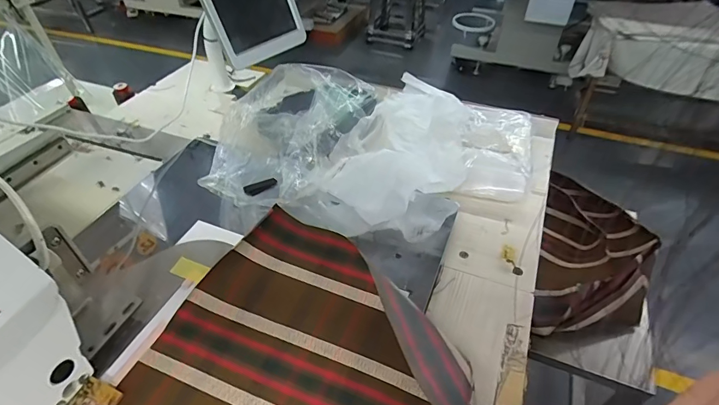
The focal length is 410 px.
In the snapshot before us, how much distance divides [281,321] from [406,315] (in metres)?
0.14

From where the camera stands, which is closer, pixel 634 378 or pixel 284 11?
pixel 284 11

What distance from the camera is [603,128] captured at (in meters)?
2.52

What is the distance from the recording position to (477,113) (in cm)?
73.1

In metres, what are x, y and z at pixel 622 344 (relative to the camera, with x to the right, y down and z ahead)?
(0.548, 0.296, 0.859)

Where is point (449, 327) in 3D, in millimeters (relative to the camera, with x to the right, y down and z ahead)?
(101, 140, 459)

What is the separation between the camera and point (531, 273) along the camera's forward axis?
51.6 cm

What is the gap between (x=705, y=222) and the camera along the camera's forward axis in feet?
5.32

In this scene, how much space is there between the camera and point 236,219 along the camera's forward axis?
0.58 meters

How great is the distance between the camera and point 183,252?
0.51m

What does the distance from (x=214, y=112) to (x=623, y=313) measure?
3.012 feet

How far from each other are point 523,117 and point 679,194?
187.6 cm

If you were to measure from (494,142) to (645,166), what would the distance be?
216.0 centimetres

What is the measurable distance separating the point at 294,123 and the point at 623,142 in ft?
8.17

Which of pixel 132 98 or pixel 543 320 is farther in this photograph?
pixel 132 98

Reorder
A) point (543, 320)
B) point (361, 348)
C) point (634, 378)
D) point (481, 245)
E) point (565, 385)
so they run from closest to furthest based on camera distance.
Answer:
point (361, 348) → point (481, 245) → point (543, 320) → point (634, 378) → point (565, 385)

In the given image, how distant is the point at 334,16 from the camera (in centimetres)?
261.0

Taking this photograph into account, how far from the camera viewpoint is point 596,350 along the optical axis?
0.87 meters

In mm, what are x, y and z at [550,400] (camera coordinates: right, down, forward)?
(529, 548, 1135)

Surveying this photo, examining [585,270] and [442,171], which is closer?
[442,171]

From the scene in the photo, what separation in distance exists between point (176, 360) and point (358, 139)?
41.1 cm

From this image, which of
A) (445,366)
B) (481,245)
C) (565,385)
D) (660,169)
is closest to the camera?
(445,366)

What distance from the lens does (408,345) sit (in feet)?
1.22
